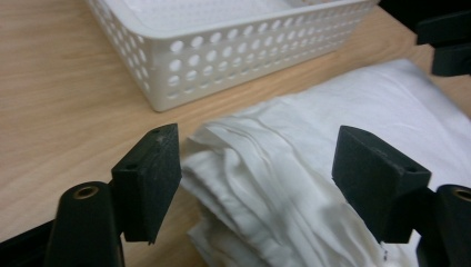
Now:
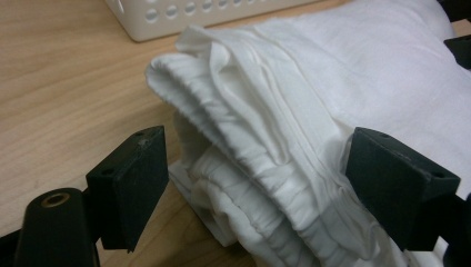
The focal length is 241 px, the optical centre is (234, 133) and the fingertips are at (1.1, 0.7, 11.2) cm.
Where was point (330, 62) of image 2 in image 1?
[324, 143]
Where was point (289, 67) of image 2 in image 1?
[286, 154]
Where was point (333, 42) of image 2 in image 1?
[326, 122]
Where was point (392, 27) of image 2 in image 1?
[375, 107]
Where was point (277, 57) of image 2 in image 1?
[276, 146]
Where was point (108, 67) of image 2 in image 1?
[135, 138]
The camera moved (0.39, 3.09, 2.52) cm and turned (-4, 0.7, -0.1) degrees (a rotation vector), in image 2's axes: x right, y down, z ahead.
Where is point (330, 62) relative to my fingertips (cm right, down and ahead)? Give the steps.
Match in image 1: (324, 143)
Lens distortion: small
With the camera's turn undone = (324, 143) rotated by (4, -0.7, 0.1) degrees = (321, 126)
Shift in y = 126 − 62 = 64 px
Pixels from centre = 126 − 133 = -7 px
Depth = (focal length × move down − pixels from centre × move ahead) ÷ shift = (241 × 3.09 − (-7) × 2.52) ÷ 64 = (744.69 − (-17.64)) ÷ 64 = 762.33 ÷ 64 = 11.9 cm
Right of the camera = (x − centre x) × depth ÷ focal length = (330 − 234) × 11.9 ÷ 241 = 4.7 cm
Down from the camera = (y − centre y) × depth ÷ focal length = (62 − 133) × 11.9 ÷ 241 = -3.5 cm
From the fingertips = (right, down, depth) − fingertips = (4.7, -3.5, 11.9) − (1.1, 0.7, 11.2) = (3.6, -4.2, 0.7) cm
Would the fingertips close on that exact spot? no
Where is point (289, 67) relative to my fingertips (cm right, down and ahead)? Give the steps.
Match in image 1: (286, 154)
Lens distortion: small
With the camera's turn undone = (286, 154) rotated by (4, -0.7, 0.1) degrees = (283, 137)
Shift in y = 137 − 67 = 70 px
Pixels from centre = 137 − 133 = 4 px
Depth = (focal length × move down − pixels from centre × move ahead) ÷ shift = (241 × 3.09 − 4 × 2.52) ÷ 70 = (744.69 − 10.08) ÷ 70 = 734.61 ÷ 70 = 10.5 cm
Right of the camera = (x − centre x) × depth ÷ focal length = (289 − 234) × 10.5 ÷ 241 = 2.4 cm
Down from the camera = (y − centre y) × depth ÷ focal length = (67 − 133) × 10.5 ÷ 241 = -2.9 cm
From the fingertips = (right, down, depth) − fingertips = (2.4, -2.9, 10.5) − (1.1, 0.7, 11.2) = (1.3, -3.6, -0.7) cm
Would the fingertips close on that exact spot? no
